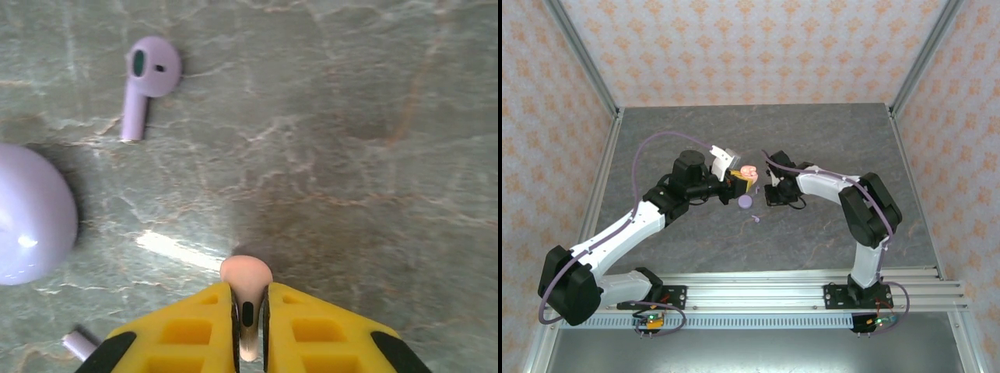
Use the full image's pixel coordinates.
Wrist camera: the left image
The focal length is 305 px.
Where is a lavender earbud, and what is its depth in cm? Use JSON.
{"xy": [147, 77], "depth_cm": 7.9}
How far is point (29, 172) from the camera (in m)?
0.10
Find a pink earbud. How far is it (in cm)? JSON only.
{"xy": [245, 278], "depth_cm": 9.2}
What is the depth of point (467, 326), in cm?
8.5
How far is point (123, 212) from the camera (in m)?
0.11
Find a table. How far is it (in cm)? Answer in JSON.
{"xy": [350, 156], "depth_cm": 8.4}
